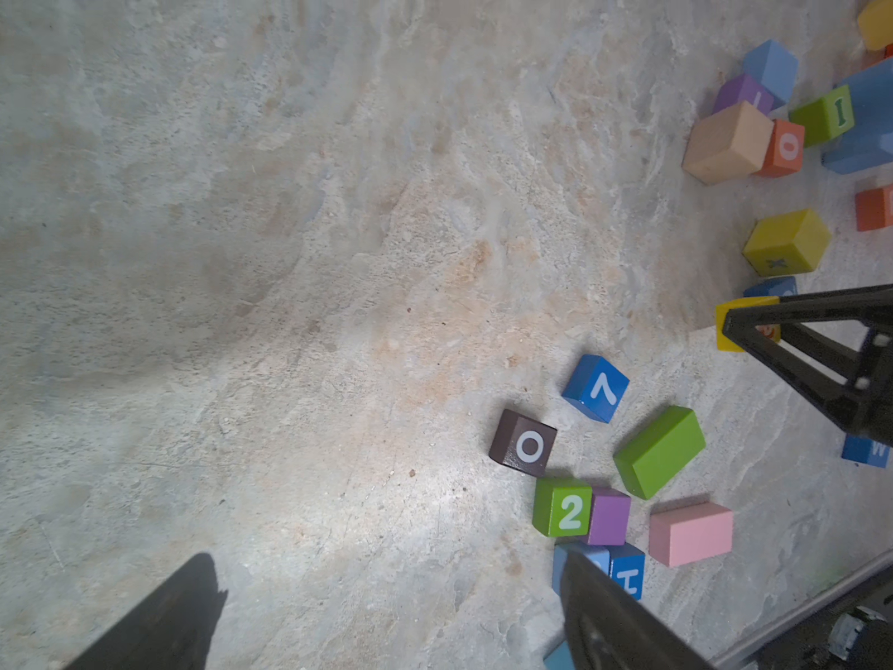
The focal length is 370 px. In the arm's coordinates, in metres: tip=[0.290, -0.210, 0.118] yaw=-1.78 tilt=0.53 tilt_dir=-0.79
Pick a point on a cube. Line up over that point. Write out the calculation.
Cube: pixel (732, 135)
Spot straight below the gripper: (330, 447)
Error right in the image ≈ 0.238 m
Error up in the image ≈ 0.168 m
Image right, in the arm's axes = (cos(yaw), sin(yaw)) = (cos(-1.78), sin(-1.78)) = (-0.208, -0.978)
Image up, in the arm's axes = (-sin(yaw), cos(yaw)) = (0.978, -0.208)
Move = error right × image right + error up × image up = 0.238 × (-0.208, -0.978) + 0.168 × (0.978, -0.208) = (0.115, -0.268) m
Goal = tip + move = (0.290, -0.210) + (0.115, -0.268) = (0.405, -0.478) m
Distance to move = √(0.115² + (-0.268)²) = 0.292 m
Lined up to begin with (within 0.02 m)? 0.292 ≥ 0.02, so no
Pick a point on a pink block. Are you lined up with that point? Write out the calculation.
Pink block: pixel (691, 534)
Spot straight below the gripper: (330, 447)
Error right in the image ≈ 0.245 m
Error up in the image ≈ -0.073 m
Image right, in the arm's axes = (cos(yaw), sin(yaw)) = (cos(-1.78), sin(-1.78)) = (-0.208, -0.978)
Image up, in the arm's axes = (-sin(yaw), cos(yaw)) = (0.978, -0.208)
Move = error right × image right + error up × image up = 0.245 × (-0.208, -0.978) + (-0.073) × (0.978, -0.208) = (-0.122, -0.224) m
Goal = tip + move = (0.290, -0.210) + (-0.122, -0.224) = (0.168, -0.434) m
Distance to move = √((-0.122)² + (-0.224)²) = 0.255 m
Lined up (within 0.02 m)? 0.255 ≥ 0.02, so no
